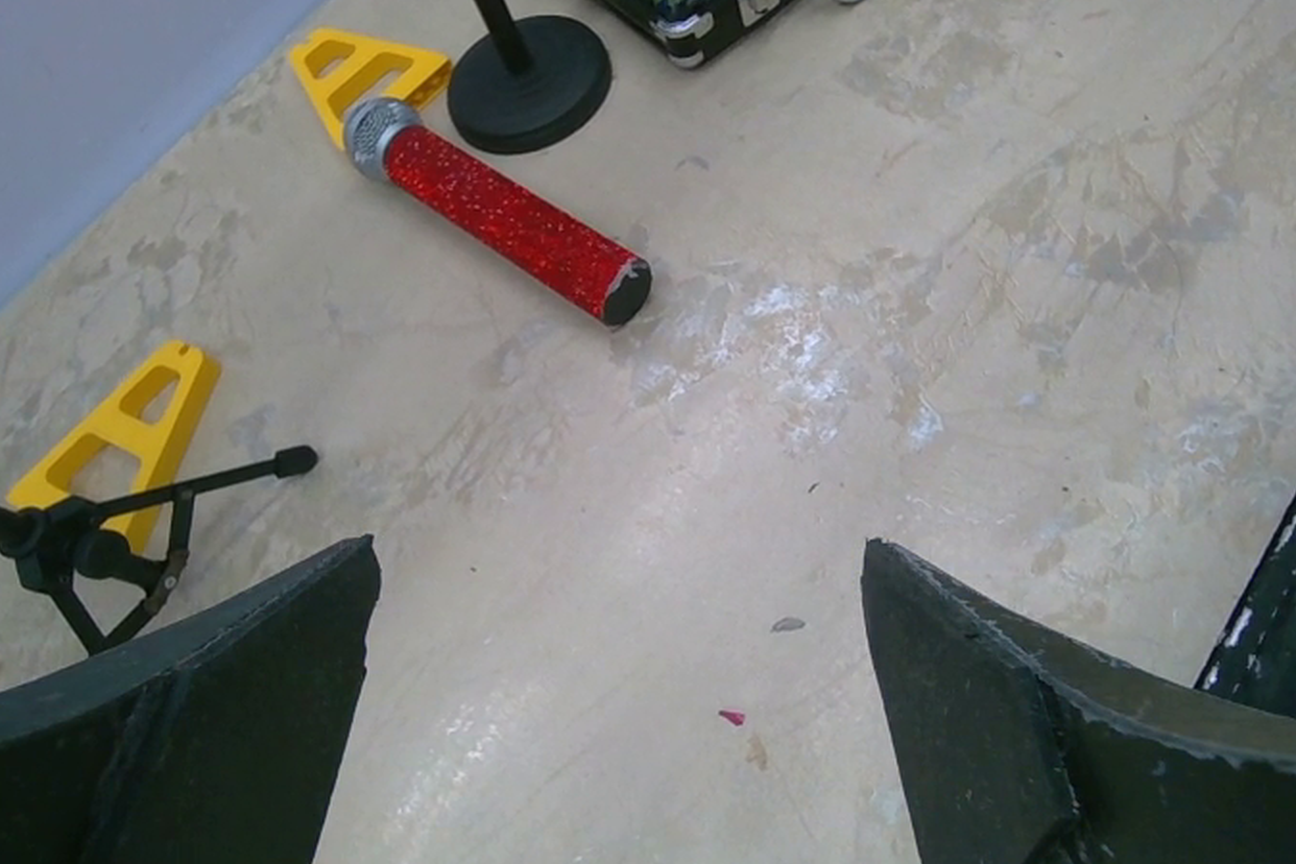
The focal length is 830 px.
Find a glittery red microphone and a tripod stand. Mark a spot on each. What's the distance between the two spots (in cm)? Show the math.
Glittery red microphone: pixel (398, 152), depth ≈ 48.4 cm
Tripod stand: pixel (60, 542), depth ≈ 35.3 cm
Offset in the image plane ≈ 23.5 cm
Depth offset = 48.4 − 35.3 = 13.1 cm
Total distance = √(offset in the image plane² + depth offset²) = √(23.5² + 13.1²) = 26.9 cm
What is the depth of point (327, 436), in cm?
45.5
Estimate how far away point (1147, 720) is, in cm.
7.1
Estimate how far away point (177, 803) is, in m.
0.086
